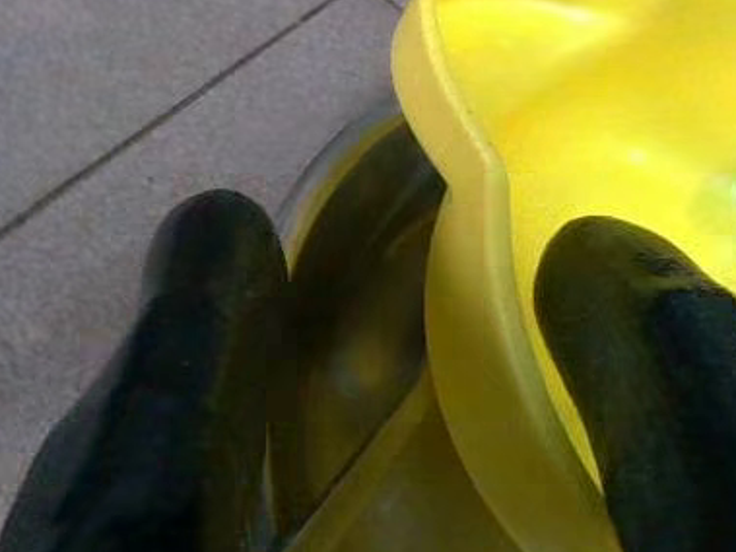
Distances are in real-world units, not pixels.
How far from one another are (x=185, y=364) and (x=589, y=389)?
4.3cm

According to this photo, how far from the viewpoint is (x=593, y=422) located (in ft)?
0.27

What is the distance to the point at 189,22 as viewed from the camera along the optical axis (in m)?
0.18

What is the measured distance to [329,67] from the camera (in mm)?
184

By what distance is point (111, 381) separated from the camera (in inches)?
2.65

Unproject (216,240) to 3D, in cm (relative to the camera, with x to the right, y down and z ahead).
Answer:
(-1.7, -0.4, 8.8)

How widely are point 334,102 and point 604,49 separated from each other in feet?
0.21

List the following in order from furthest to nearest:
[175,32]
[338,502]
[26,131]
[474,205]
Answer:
[175,32] → [26,131] → [338,502] → [474,205]

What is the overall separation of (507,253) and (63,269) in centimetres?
8.8

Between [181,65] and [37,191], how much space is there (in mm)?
45

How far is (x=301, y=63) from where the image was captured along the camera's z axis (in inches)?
7.19

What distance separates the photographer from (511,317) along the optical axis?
9.2cm

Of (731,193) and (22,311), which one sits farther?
(731,193)

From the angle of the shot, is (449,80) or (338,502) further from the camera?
(338,502)

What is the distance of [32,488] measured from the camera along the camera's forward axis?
65mm

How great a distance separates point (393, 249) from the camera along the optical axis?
144mm

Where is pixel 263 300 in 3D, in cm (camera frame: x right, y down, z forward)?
(-1.1, 0.2, 8.5)

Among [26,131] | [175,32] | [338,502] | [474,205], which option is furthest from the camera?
[175,32]

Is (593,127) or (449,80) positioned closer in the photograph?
(449,80)

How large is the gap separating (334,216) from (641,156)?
2.74 inches

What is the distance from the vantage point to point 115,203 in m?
0.15

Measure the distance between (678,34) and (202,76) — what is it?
10.0 cm

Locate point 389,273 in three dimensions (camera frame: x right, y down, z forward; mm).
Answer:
(4, -1, 143)
